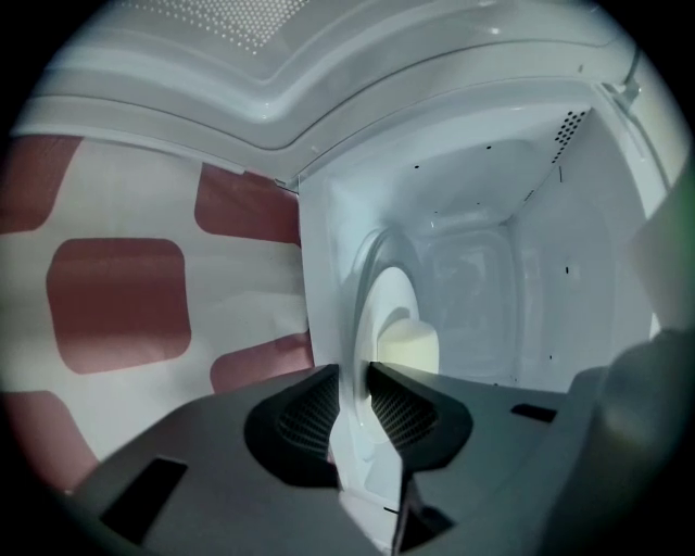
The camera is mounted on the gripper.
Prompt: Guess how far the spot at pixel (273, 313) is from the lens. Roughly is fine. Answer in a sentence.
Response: The range from the camera to the spot at pixel (273, 313) is 113 mm.

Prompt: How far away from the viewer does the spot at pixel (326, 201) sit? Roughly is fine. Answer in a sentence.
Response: The photo places the spot at pixel (326, 201) at a depth of 104 mm.

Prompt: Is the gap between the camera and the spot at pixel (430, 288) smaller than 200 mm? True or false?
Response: False.

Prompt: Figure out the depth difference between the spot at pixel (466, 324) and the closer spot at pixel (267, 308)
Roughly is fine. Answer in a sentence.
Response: Relative to the spot at pixel (267, 308), the spot at pixel (466, 324) is further back by 144 mm.

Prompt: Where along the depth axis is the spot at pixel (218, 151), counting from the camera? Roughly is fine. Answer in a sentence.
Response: Relative to the camera, the spot at pixel (218, 151) sits at a depth of 65 mm.

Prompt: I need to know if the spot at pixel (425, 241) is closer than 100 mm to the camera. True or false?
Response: False.

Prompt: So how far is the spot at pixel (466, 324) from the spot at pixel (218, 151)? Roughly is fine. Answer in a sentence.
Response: The 3D distance between the spot at pixel (466, 324) and the spot at pixel (218, 151) comes to 375 mm.

